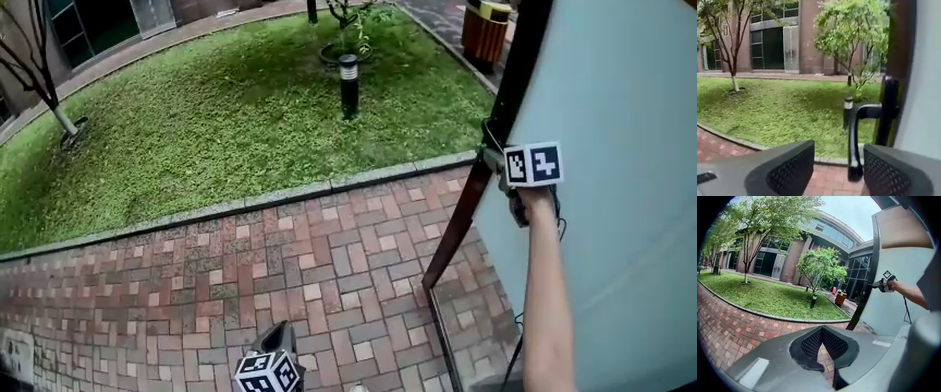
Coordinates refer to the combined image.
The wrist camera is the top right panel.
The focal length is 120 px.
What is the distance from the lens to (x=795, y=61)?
6.21 meters

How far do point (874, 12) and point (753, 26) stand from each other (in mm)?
7193

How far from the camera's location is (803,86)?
408.9cm

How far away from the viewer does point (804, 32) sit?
544.6cm

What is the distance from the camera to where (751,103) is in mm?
2848

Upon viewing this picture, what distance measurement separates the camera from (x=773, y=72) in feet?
21.85

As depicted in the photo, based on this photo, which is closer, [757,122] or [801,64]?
[757,122]

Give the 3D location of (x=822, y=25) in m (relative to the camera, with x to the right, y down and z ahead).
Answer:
(0.027, -1.542, 2.241)

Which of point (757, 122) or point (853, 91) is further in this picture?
point (853, 91)

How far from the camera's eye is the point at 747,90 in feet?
12.22

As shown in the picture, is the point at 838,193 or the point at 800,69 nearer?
the point at 838,193

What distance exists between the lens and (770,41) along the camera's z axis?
20.131ft

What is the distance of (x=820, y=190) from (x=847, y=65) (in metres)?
2.35

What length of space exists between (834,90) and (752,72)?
5752mm

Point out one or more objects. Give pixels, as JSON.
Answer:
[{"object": "black handle", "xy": [854, 138]}]

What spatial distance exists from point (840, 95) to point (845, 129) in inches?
57.31

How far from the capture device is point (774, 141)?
1689mm

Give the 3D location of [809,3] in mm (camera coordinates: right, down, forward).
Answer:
(-624, -4580, 4817)
